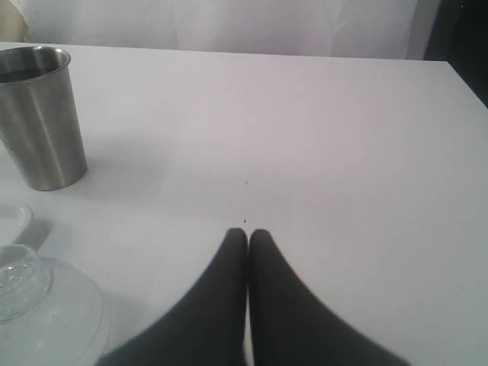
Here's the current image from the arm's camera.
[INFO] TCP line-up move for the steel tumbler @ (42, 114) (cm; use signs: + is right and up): (-17.3, 0.1)
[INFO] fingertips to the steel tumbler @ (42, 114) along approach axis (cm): 22.5
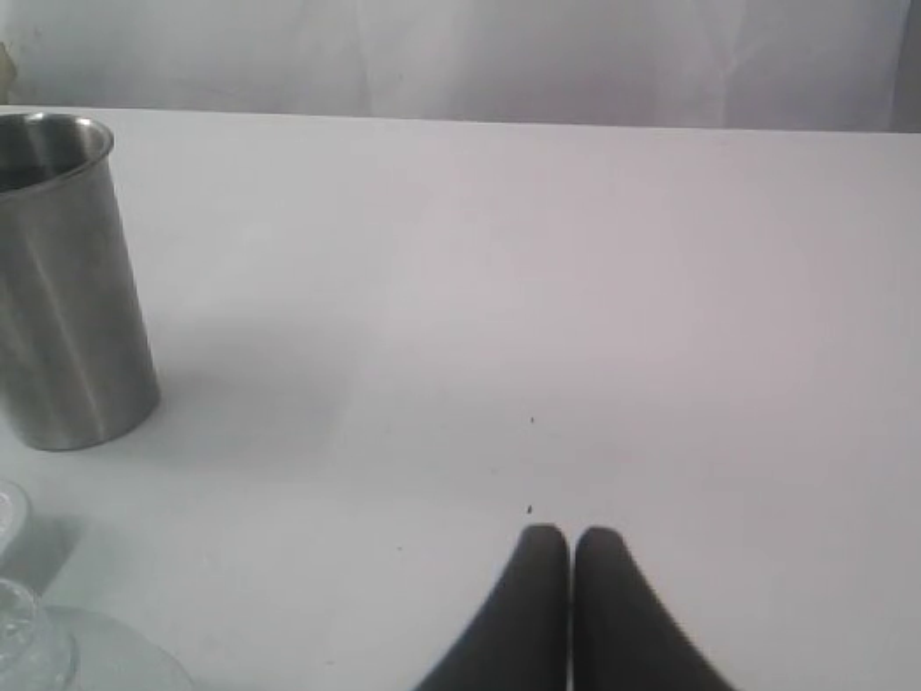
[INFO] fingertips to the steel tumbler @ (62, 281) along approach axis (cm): 22.2
